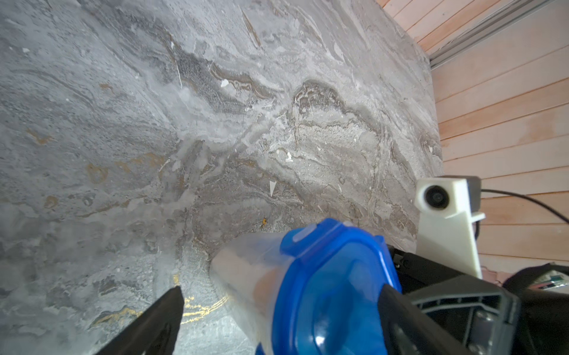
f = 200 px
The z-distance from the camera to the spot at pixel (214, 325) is 19.4 centimeters.
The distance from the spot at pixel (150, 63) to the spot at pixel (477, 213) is 33.3 centimeters.
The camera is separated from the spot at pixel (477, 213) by 17.2 centimeters.
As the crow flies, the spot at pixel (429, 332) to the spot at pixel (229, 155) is 21.0 centimeters.
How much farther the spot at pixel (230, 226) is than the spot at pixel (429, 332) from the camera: 15.2 centimeters.
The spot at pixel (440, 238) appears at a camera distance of 18.3 centimeters.
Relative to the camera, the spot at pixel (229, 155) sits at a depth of 22.9 centimeters.
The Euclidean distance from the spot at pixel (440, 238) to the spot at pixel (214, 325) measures 22.6 centimeters.
